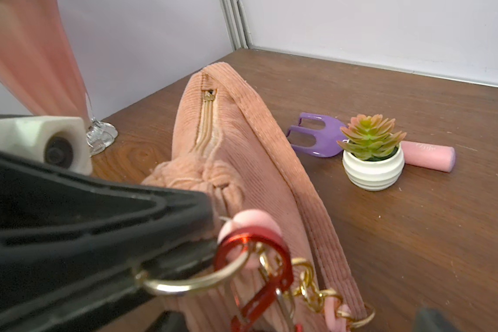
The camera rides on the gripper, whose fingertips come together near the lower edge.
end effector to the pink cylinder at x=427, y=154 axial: 229 mm
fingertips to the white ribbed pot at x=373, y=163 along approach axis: 202 mm
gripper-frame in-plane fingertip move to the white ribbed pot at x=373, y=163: 82 mm to the right; 58 mm down
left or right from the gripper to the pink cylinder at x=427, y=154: right
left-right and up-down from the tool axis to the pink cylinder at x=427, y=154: 150 mm to the right; 62 mm down
